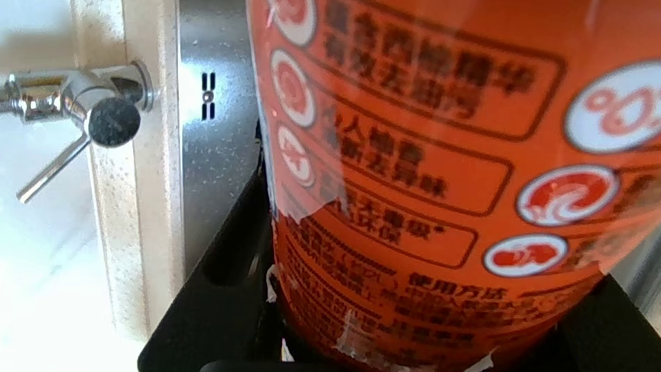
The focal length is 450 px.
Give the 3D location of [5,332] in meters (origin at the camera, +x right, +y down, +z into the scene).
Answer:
(-0.383, 0.173, 0.541)

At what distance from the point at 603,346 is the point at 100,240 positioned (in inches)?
23.73

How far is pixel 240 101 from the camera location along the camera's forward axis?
0.49m

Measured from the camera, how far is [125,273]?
610mm

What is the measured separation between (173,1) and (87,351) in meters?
0.49

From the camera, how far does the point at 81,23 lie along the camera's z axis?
440 mm

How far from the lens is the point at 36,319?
55.9 centimetres

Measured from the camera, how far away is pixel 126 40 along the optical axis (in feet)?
1.52

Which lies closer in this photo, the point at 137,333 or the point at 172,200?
the point at 172,200

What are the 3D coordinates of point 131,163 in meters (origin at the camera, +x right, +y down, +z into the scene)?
(-0.240, -0.028, 0.546)

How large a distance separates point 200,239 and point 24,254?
0.19 meters

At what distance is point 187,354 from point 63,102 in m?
0.38

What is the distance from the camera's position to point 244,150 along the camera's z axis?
1.696ft

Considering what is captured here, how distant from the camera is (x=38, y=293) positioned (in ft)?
1.79

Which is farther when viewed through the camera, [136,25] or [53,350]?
[53,350]

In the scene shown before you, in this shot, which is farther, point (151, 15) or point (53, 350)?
point (53, 350)

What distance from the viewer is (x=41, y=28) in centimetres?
42.1
